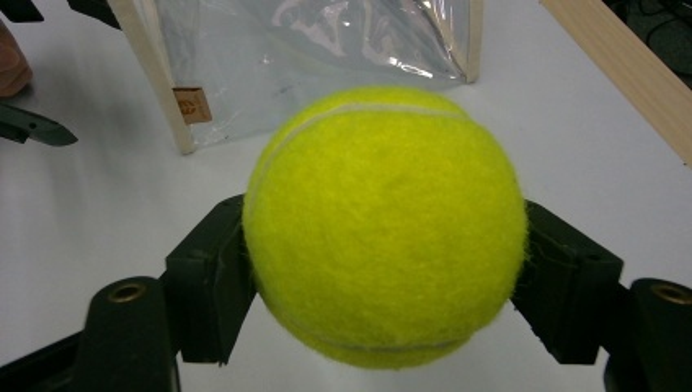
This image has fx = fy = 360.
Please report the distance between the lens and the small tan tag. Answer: 229 mm
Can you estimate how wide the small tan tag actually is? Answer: 17 mm
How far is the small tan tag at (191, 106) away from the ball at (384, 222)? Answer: 208 mm
